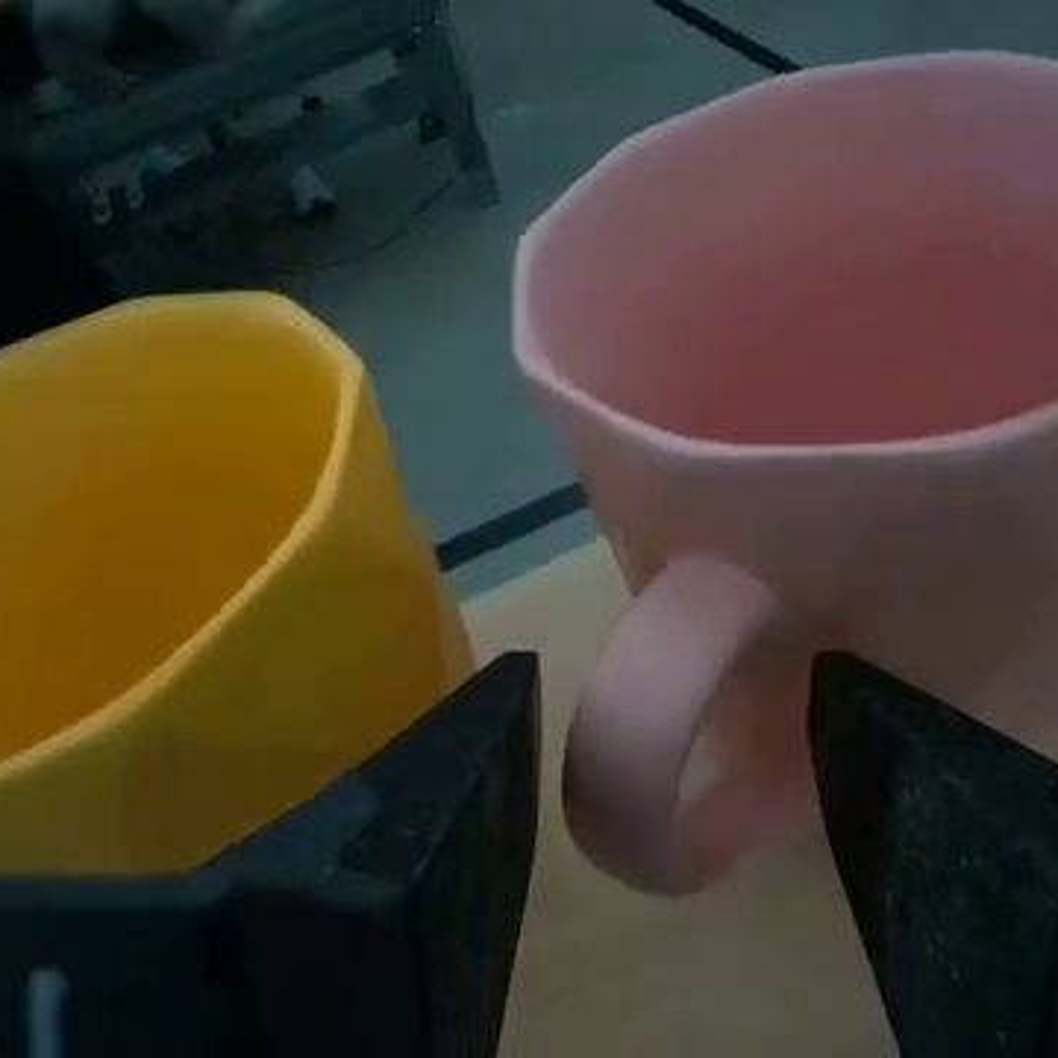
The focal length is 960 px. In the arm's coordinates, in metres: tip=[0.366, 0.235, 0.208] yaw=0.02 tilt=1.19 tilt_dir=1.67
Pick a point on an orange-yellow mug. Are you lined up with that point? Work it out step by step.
Orange-yellow mug: at (27, 574)
Spot straight below the gripper: (691, 704)
Gap right in the picture ≈ -0.099 m
Gap up in the picture ≈ 0.036 m
Picture right, in the arm's axes = (cos(yaw), sin(yaw)) = (cos(0.02), sin(0.02)) = (1.000, 0.020)
Picture up, in the arm's axes = (-sin(yaw), cos(yaw)) = (-0.020, 1.000)
Move = gap right · picture right + gap up · picture up = -0.099 · (1.000, 0.020) + 0.036 · (-0.020, 1.000) = (-0.100, 0.034) m
Target = tip + move = (0.366, 0.235) + (-0.100, 0.034) = (0.266, 0.269) m
Distance to move = √((-0.100)² + 0.034²) = 0.106 m
Lined up (within 0.02 m)? 0.106 ≥ 0.02, so no
